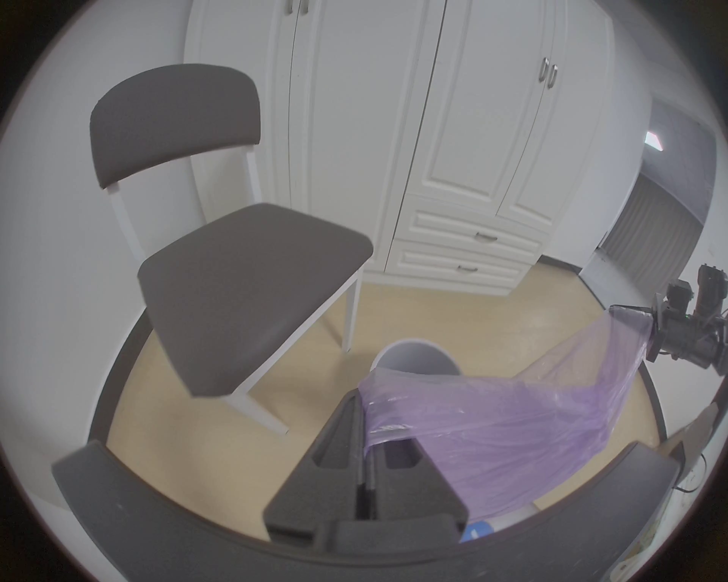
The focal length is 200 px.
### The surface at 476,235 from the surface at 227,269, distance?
86.1 cm

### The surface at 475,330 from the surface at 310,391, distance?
74.6 cm

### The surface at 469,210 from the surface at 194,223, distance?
129.9 cm

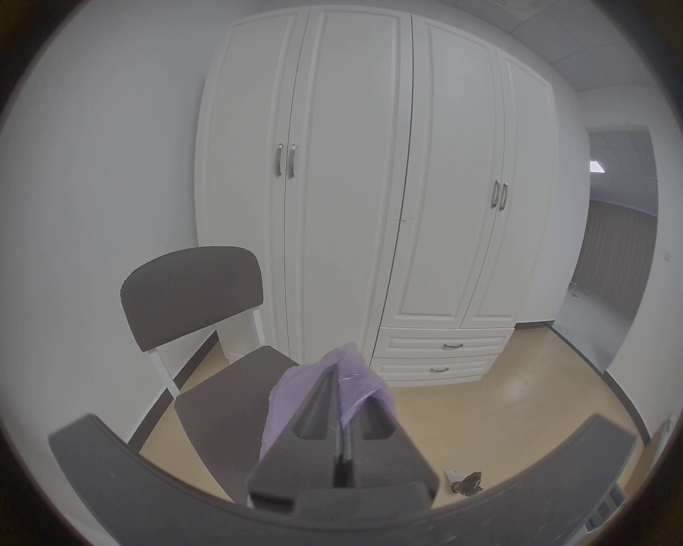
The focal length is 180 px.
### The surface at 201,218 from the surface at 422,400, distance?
138.9 cm

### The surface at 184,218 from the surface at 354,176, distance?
86.1 cm

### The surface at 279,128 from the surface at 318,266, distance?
50.9 cm

